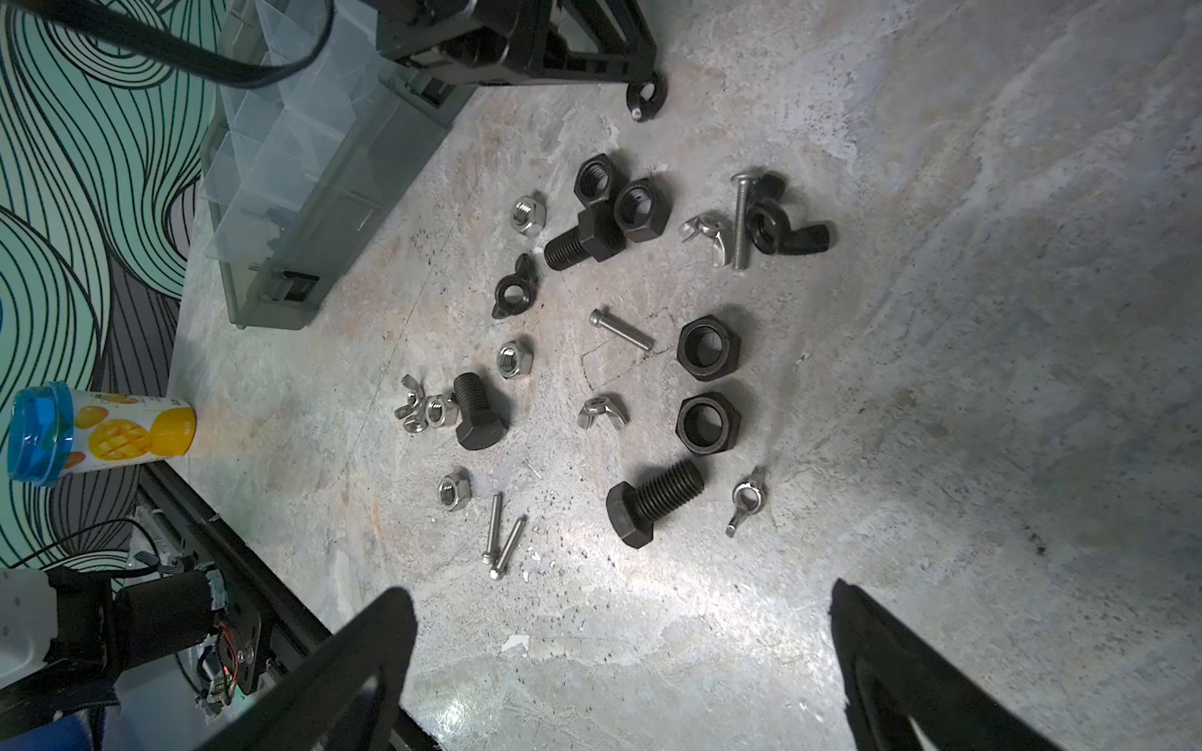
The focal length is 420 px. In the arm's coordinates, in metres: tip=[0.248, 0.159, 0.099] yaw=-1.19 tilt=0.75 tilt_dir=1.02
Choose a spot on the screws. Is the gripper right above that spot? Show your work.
Screws: pixel (656, 504)
Going straight down, the gripper lands at: (723, 526)
Gap right in the image ≈ -0.024 m
Gap up in the image ≈ 0.008 m
Image right, in the arm's axes = (cos(yaw), sin(yaw)) = (cos(-1.19), sin(-1.19)) = (0.372, -0.928)
Image up, in the arm's axes = (-sin(yaw), cos(yaw)) = (0.928, 0.372)
Move = gap right · image right + gap up · image up = -0.024 · (0.372, -0.928) + 0.008 · (0.928, 0.372) = (-0.002, 0.025) m
Goal = tip + move = (0.248, 0.159) + (-0.002, 0.025) = (0.246, 0.184) m
Distance to move = √((-0.002)² + 0.025²) = 0.025 m
Lined up (within 0.02 m)? 0.025 ≥ 0.02, so no
